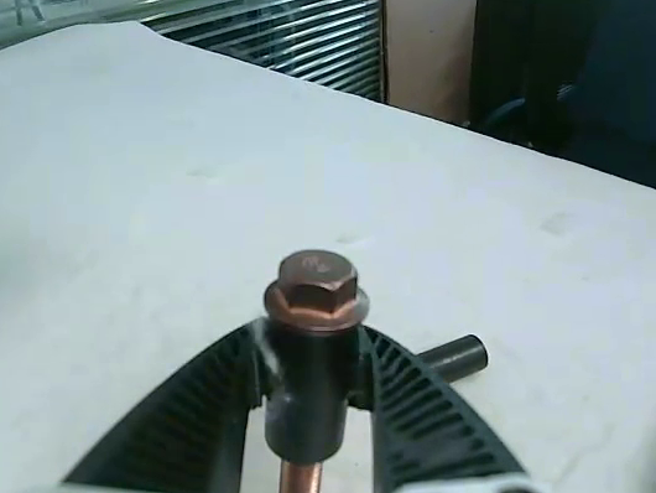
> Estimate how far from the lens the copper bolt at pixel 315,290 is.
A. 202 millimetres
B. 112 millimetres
B. 112 millimetres
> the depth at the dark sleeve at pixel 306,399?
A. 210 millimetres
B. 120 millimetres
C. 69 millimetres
B. 120 millimetres
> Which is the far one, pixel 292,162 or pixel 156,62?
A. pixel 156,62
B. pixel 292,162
A. pixel 156,62
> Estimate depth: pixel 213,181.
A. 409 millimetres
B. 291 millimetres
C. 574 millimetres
A. 409 millimetres
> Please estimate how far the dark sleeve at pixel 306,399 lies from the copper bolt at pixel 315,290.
25 millimetres
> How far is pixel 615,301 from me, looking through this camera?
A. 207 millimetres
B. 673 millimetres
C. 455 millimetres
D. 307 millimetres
D. 307 millimetres
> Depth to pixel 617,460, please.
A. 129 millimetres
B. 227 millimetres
B. 227 millimetres
